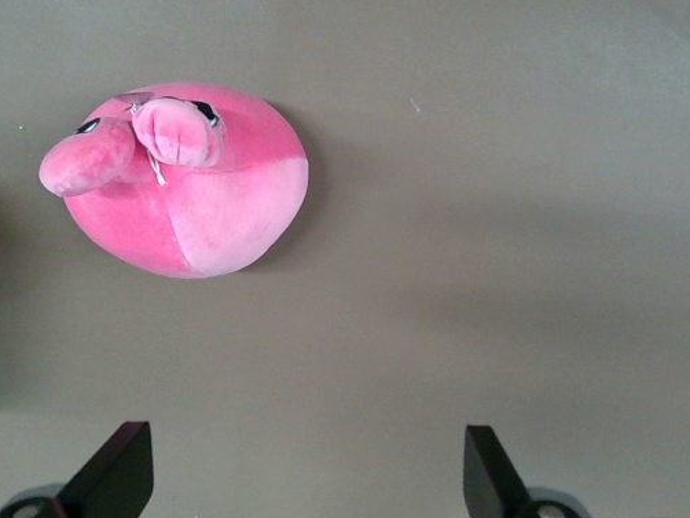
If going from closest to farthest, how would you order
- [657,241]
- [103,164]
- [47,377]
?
[103,164] → [657,241] → [47,377]

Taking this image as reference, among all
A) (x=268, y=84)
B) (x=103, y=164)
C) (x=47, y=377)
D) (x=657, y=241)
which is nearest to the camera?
(x=103, y=164)

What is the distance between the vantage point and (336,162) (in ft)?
1.601

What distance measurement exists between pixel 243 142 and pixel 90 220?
130mm

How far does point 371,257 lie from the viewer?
1.689 ft

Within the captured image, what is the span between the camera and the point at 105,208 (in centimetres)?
37.1

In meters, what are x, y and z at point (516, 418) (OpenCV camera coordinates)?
(0.182, 0.169, 0.566)

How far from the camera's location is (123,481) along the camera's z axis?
0.435 ft

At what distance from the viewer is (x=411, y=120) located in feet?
1.562

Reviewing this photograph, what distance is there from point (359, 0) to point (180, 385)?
41.3 cm

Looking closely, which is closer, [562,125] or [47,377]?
[562,125]

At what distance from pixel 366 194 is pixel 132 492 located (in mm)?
384

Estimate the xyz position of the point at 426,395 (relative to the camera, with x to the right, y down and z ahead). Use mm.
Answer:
(86, 142, 559)

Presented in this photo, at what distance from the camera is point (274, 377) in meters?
0.554

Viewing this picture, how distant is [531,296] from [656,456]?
0.802ft

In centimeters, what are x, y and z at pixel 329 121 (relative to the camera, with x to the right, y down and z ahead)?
(-1.4, -12.4, 47.7)

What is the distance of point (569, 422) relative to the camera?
1.861ft

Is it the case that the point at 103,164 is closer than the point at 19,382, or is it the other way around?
the point at 103,164

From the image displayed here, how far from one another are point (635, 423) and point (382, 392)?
275 millimetres

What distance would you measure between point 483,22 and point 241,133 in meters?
0.239

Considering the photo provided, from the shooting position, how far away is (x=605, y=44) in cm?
45.5

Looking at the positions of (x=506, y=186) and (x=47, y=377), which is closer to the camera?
(x=506, y=186)

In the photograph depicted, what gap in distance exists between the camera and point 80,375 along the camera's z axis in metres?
0.557
